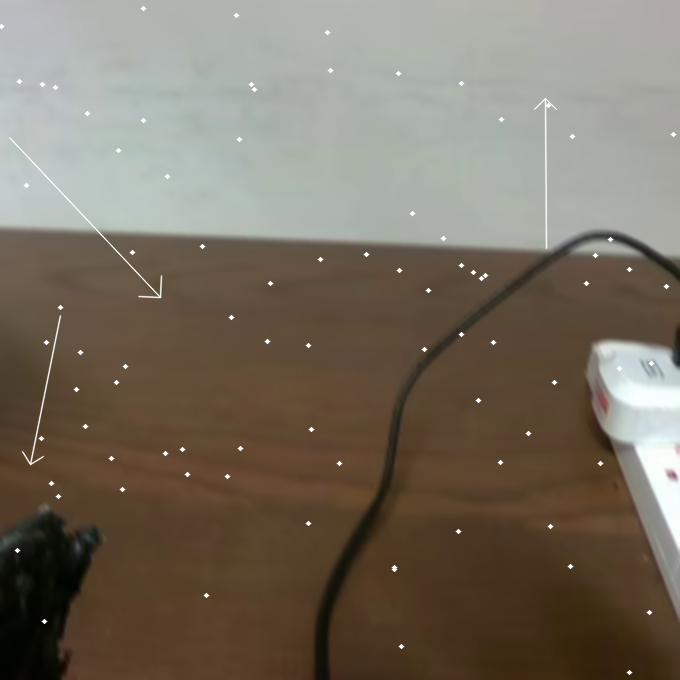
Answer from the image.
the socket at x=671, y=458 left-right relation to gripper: right
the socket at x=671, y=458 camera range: 12.6 inches
